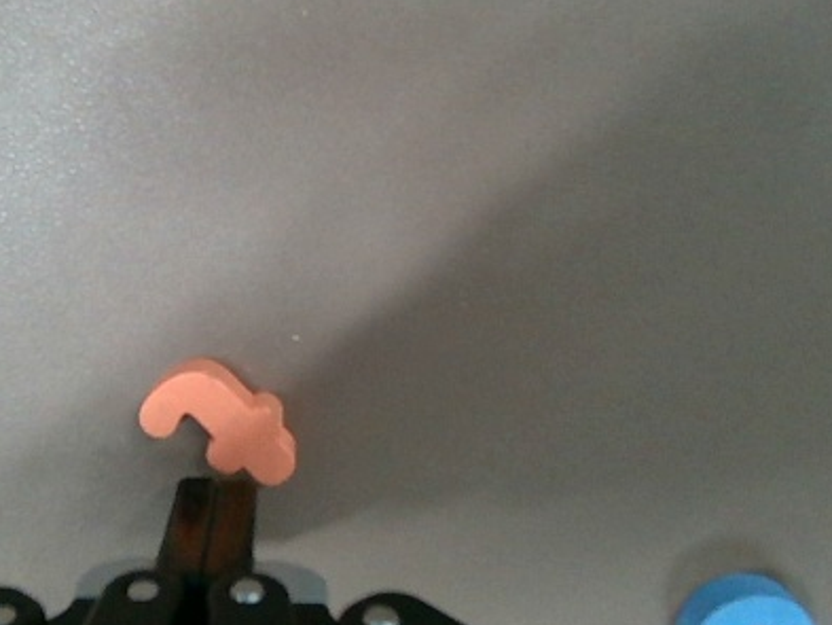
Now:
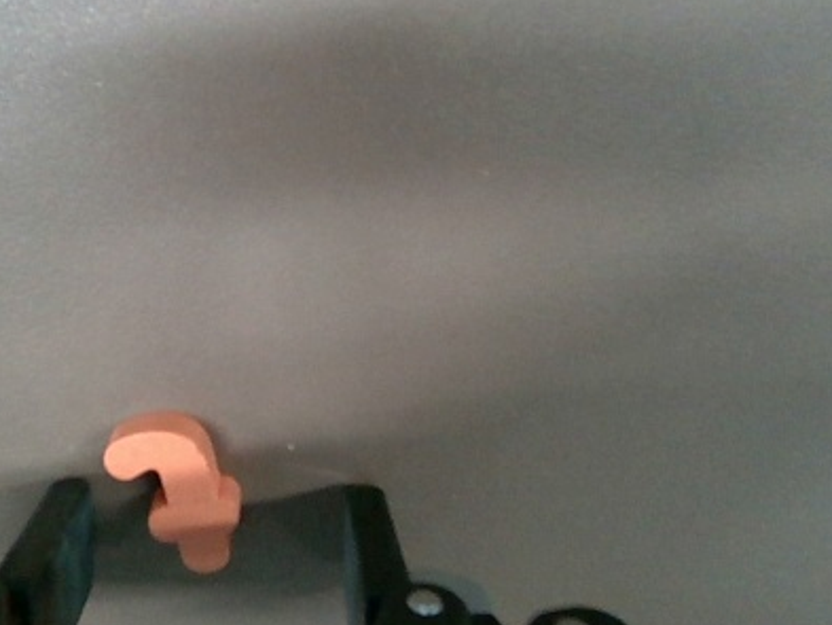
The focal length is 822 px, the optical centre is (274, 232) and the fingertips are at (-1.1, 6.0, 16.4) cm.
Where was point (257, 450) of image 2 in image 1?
[276, 359]
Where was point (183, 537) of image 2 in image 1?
[243, 458]
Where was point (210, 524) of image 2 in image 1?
[265, 439]
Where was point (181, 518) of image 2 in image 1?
[230, 442]
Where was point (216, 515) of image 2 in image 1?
[266, 428]
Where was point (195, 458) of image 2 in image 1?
[220, 390]
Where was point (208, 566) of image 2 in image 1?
[280, 476]
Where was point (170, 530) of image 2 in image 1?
[227, 457]
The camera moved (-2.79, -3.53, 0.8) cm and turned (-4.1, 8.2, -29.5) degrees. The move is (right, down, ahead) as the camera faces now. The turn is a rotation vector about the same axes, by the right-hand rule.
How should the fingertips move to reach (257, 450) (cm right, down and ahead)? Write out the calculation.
In image 1: (276, 359)
Lens distortion: small
Without the rotation = (276, 359) rotated by (4.1, -8.2, 29.5) degrees = (114, 258)
Disparity in y = 258 - 450 = -192 px
Pixels from centre = 258 - 232 = 26 px
Depth = (focal length * move down - pixels from centre * move ahead) / disparity = (822 * (-3.53) - 26 * 0.8) / (-192) = (-2901.66 - 20.8) / (-192) = -2922.46 / (-192) = 15.2 cm
Right of the camera = (x - centre x) * depth / focal length = (257 - 274) * 15.2 / 822 = -0.3 cm
Down from the camera = (y - centre y) * depth / focal length = (450 - 232) * 15.2 / 822 = 4.0 cm
From the fingertips = (right, down, depth) - fingertips = (-0.3, 4.0, 15.2) - (-1.1, 6.0, 16.4) = (0.8, -2.0, -1.2) cm
Would closing now pinch that exact spot? no
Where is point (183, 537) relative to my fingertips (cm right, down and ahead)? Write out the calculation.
In image 1: (243, 458)
Lens distortion: small
Without the rotation = (243, 458) rotated by (4.1, -8.2, 29.5) degrees = (36, 328)
Disparity in y = 328 - 537 = -209 px
Pixels from centre = 328 - 232 = 96 px
Depth = (focal length * move down - pixels from centre * move ahead) / disparity = (822 * (-3.53) - 96 * 0.8) / (-209) = (-2901.66 - 76.8) / (-209) = -2978.46 / (-209) = 14.3 cm
Right of the camera = (x - centre x) * depth / focal length = (183 - 274) * 14.3 / 822 = -1.6 cm
Down from the camera = (y - centre y) * depth / focal length = (537 - 232) * 14.3 / 822 = 5.3 cm
From the fingertips = (right, down, depth) - fingertips = (-1.6, 5.3, 14.3) - (-1.1, 6.0, 16.4) = (-0.5, -0.7, -2.1) cm
Would closing now pinch that exact spot? yes
